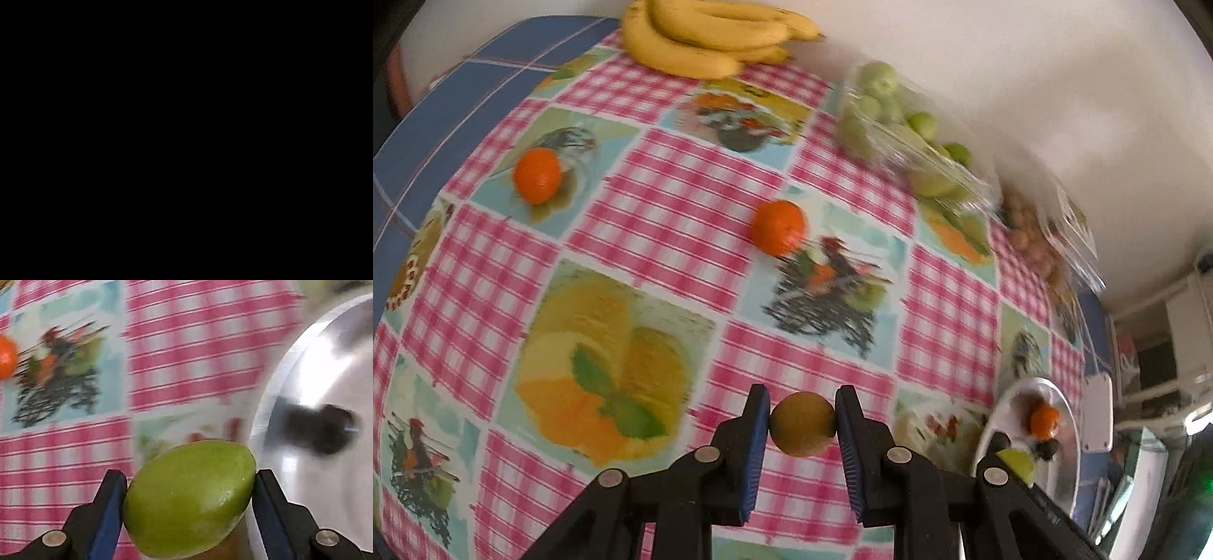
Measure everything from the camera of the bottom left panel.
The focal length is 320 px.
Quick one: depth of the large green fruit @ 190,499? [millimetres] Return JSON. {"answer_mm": 98}
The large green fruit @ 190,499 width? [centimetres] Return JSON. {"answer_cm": 4.8}
